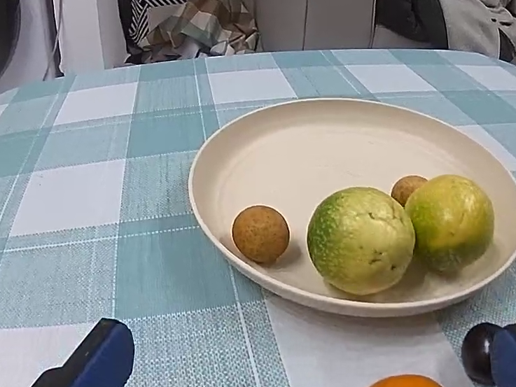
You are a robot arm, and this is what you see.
camera to the cream plate seen at [282, 156] distance pls
Use mm. A rough figure will do. Leave out the unit.
353

Which is farther from the spot the photo was taken from, the small brown longan seen at [259, 231] or the green-yellow fruit seen at [360, 235]?
small brown longan

Would a 83 millimeters slot accommodate the green-yellow fruit seen at [360, 235] widthwise? Yes or no?
yes

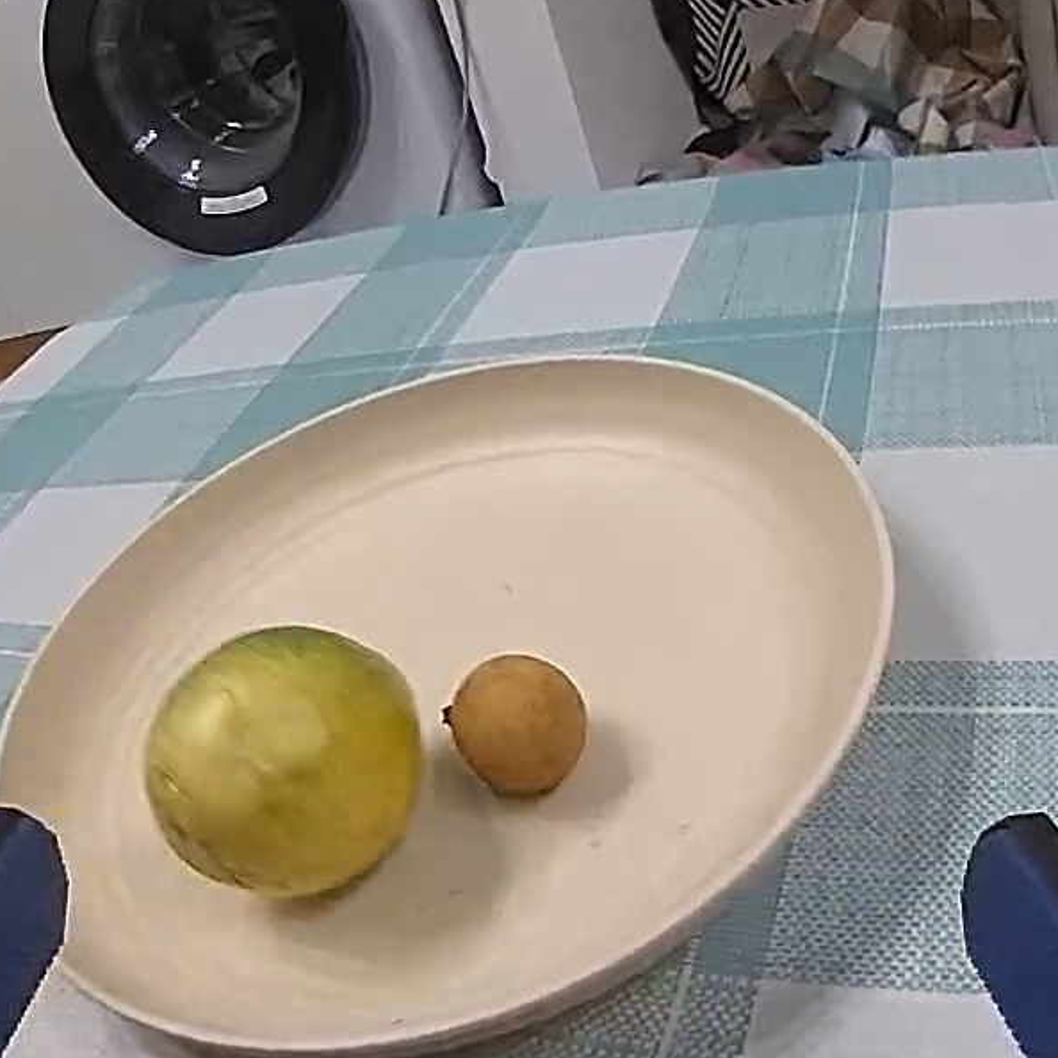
camera to the small brown fruit seen at [517, 720] distance pls
Use mm. A rough figure will do. Leave out the unit.
194

